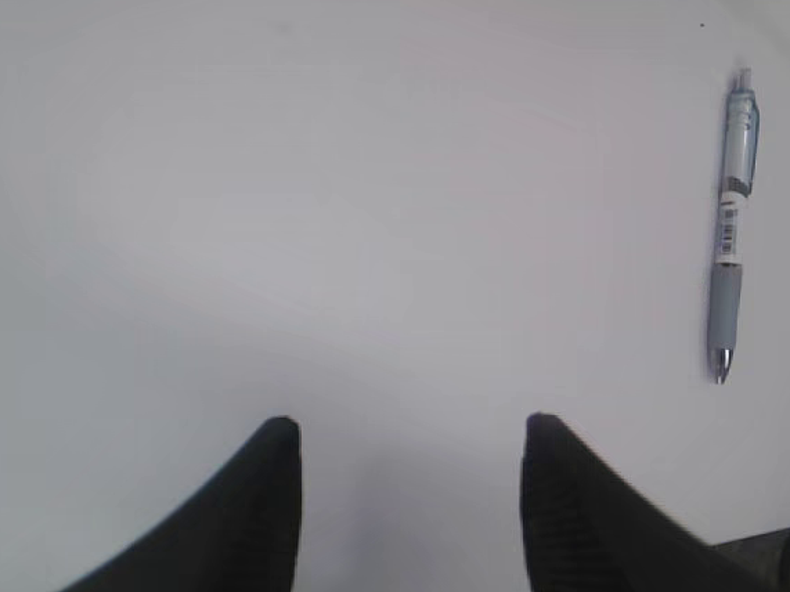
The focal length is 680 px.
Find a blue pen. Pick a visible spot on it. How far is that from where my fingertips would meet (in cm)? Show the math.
Where the fingertips would meet: pixel (412, 465), depth ≈ 12.0 cm
Blue pen: pixel (731, 241), depth ≈ 31.3 cm
Forward = object depth − fingertip depth = 31.3 − 12.0 = 19.3 cm
Right of the fingertips ≈ 14.9 cm
Down from the fingertips ≈ -5.2 cm
Total distance = √(forward² + right² + down²) = √(19.3² + 14.9² + (-5.2)²) = 24.9 cm
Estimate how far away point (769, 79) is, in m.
0.330
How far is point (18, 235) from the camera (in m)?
0.281
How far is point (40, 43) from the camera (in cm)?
28.7
